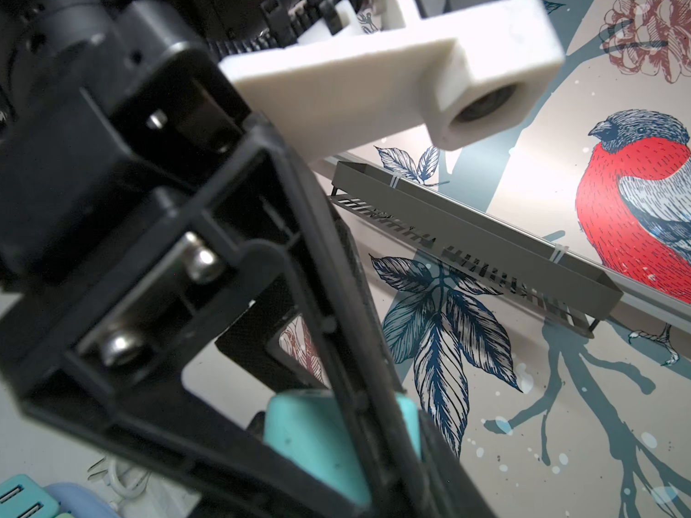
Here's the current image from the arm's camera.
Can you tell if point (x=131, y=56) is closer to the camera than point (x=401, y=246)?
yes

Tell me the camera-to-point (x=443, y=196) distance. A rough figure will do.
54 centimetres

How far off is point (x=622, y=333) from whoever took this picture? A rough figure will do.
47 centimetres

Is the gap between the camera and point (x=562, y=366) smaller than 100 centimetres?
yes

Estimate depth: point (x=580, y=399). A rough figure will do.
49 centimetres

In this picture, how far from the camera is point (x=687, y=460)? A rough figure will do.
44 centimetres

